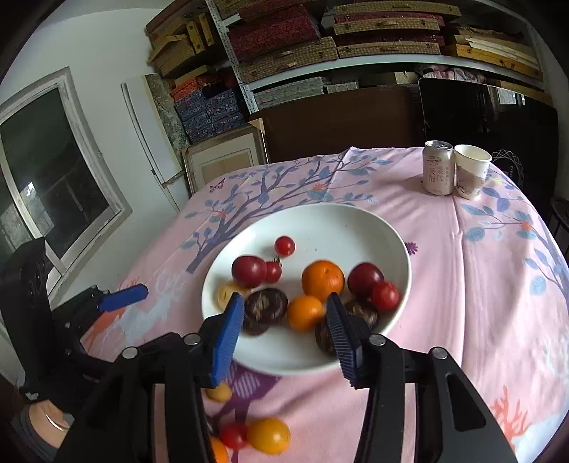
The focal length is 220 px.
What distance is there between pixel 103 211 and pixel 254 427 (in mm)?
1441

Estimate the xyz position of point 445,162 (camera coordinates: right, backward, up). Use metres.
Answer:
(0.265, -0.276, 0.133)

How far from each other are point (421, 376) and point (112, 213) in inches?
60.22

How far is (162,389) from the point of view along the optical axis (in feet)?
0.637

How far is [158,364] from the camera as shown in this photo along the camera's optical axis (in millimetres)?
62

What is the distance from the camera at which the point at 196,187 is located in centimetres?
141.2

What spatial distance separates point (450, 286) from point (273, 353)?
0.212 m

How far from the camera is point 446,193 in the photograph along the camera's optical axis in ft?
1.013

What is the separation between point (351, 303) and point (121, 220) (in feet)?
4.504

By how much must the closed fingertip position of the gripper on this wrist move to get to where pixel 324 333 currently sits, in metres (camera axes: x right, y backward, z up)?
(0.032, -0.050, -0.043)

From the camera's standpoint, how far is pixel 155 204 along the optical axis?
4.126ft

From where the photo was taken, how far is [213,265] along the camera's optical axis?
29.7 cm

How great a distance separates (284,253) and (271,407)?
0.196m

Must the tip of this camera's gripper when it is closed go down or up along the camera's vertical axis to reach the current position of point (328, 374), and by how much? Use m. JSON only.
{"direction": "down", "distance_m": 0.089}

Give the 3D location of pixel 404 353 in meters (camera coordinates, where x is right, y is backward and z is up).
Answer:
(0.044, -0.065, -0.041)

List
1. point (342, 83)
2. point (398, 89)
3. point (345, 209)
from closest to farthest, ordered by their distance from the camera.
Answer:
point (345, 209)
point (398, 89)
point (342, 83)

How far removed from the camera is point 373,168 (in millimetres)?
444

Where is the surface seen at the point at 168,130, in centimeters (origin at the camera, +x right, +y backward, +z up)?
(-83.7, -124.1, 79.8)

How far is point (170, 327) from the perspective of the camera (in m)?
0.278

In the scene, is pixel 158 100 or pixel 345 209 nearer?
pixel 345 209

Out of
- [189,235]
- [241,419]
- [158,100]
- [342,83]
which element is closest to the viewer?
[241,419]

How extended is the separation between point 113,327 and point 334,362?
40.1 centimetres

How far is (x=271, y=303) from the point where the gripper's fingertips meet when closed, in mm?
86

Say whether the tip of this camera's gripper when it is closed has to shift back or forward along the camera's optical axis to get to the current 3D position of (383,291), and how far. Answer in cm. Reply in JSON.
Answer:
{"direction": "forward", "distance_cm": 5.3}

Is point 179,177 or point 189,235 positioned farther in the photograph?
point 179,177

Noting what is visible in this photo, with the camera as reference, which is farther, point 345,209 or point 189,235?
point 189,235

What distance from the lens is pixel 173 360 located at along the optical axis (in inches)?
2.40
